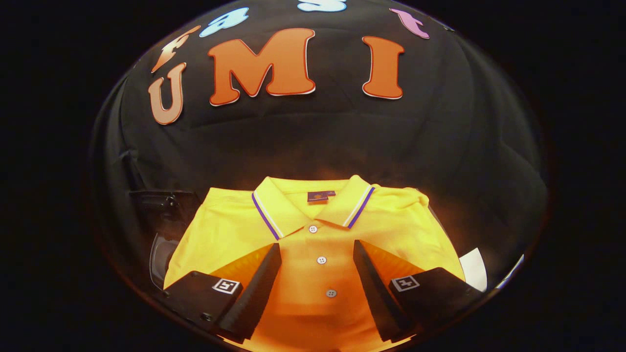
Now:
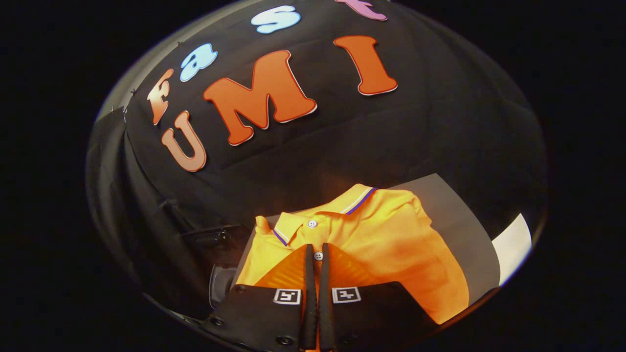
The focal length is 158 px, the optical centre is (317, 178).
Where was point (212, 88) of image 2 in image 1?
[220, 46]
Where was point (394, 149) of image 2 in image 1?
[371, 154]
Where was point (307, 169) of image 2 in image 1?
[277, 149]
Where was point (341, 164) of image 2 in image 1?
[314, 153]
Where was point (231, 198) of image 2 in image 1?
[191, 162]
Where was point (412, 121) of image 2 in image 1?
[399, 133]
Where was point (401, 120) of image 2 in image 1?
[390, 128]
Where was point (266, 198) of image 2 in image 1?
[227, 169]
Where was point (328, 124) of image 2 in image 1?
[317, 110]
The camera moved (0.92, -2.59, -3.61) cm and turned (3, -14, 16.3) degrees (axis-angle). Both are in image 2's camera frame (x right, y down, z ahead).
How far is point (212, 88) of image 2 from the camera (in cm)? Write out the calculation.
Match in image 1: (220, 46)
Lens distortion: too large to triangulate
Depth ≈ 41.7 cm
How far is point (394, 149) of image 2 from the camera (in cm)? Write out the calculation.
Match in image 1: (371, 154)
Lens distortion: too large to triangulate
Depth ≈ 58.9 cm
